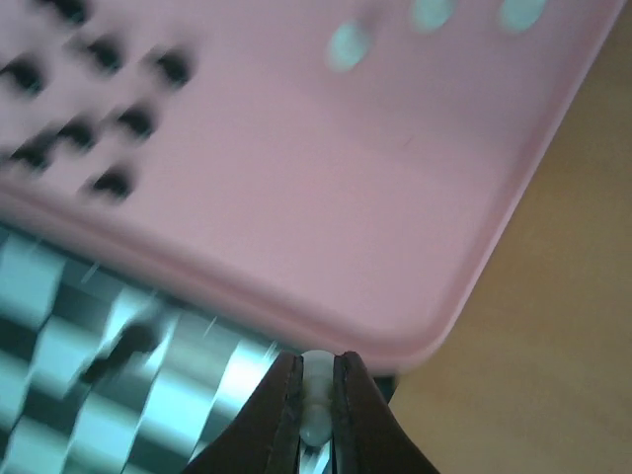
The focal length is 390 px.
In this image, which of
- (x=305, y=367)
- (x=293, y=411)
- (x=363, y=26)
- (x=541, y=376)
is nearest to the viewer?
(x=293, y=411)

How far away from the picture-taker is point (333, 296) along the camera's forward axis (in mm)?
190

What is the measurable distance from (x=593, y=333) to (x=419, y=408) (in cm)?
9.1

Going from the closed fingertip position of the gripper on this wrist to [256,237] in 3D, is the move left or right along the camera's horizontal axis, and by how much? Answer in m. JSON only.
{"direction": "left", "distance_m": 0.030}

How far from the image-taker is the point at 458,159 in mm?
174

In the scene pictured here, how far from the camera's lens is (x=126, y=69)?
7.04 inches

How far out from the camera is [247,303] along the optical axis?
18.6cm

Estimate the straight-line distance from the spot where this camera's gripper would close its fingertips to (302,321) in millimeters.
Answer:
93

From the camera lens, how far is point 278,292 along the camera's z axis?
19.2 cm

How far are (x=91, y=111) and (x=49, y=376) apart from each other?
13.7cm

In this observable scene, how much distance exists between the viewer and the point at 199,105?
180mm

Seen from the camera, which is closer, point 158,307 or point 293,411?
point 293,411

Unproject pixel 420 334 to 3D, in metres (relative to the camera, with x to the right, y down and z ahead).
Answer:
(0.049, 0.047, 0.185)

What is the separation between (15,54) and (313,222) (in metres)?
0.161

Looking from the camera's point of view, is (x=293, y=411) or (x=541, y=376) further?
(x=541, y=376)

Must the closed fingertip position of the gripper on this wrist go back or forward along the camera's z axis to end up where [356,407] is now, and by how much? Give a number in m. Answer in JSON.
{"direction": "back", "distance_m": 0.030}

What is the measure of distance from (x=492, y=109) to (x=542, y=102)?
2.1 centimetres

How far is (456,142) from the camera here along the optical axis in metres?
0.172

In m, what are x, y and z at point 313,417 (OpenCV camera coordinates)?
(-0.001, 0.040, 0.085)

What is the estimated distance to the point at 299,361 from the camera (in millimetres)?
89

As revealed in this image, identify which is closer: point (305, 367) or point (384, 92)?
point (305, 367)

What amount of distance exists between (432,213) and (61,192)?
181 mm

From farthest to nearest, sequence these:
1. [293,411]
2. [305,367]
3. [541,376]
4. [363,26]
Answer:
[541,376]
[363,26]
[305,367]
[293,411]

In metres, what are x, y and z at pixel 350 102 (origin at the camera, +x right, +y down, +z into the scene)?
(0.015, -0.060, 0.174)

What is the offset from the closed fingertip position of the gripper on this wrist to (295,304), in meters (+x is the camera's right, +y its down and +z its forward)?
(-0.011, 0.000, 0.096)

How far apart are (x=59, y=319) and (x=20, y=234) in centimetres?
4.5

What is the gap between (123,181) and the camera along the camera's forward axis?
18.9 cm
